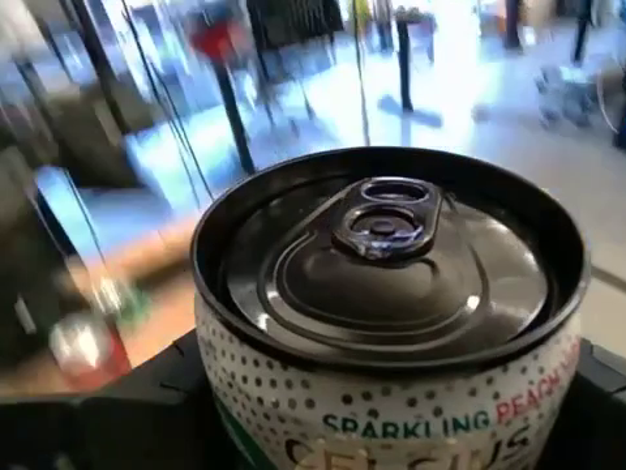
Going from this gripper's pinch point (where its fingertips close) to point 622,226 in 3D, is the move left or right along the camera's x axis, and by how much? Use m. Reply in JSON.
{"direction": "right", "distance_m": 1.412}

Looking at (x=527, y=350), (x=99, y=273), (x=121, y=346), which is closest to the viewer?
(x=527, y=350)

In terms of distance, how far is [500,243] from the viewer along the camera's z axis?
0.07 meters

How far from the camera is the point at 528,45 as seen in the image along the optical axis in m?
4.09

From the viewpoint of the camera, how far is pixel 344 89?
12.185ft

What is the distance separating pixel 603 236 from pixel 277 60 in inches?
70.71

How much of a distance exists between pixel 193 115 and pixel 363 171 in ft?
10.84

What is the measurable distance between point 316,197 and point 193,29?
2717 millimetres

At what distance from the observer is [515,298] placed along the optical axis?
0.06 m

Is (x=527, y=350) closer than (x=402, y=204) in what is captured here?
Yes

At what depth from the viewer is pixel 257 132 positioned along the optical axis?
326.7 centimetres

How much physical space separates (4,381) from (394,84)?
11.676 feet

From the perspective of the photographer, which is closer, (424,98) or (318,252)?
(318,252)

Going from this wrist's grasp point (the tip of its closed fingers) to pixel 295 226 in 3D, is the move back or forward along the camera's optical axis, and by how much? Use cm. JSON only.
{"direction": "back", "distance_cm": 2.4}

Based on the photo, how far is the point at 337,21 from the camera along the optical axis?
7.460 ft

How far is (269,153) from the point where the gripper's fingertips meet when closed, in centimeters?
293.3

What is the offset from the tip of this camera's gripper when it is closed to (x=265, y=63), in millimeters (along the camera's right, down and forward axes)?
(-260, -902, 2083)

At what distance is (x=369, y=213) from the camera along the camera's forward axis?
78mm

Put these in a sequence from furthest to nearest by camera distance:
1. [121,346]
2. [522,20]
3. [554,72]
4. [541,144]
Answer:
1. [522,20]
2. [554,72]
3. [541,144]
4. [121,346]

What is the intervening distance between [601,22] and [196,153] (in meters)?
3.68

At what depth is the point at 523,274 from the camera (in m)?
0.07

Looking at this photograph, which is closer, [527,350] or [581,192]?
[527,350]

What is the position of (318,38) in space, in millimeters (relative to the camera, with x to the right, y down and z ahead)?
(34, -1052, 2261)

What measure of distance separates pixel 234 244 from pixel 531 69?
425.6 cm

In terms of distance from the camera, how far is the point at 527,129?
8.992 feet

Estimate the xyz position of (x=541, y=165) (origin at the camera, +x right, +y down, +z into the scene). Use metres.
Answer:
(1.336, -0.407, 2.380)

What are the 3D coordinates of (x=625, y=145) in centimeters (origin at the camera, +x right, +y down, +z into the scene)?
(185.0, -52.9, 237.5)
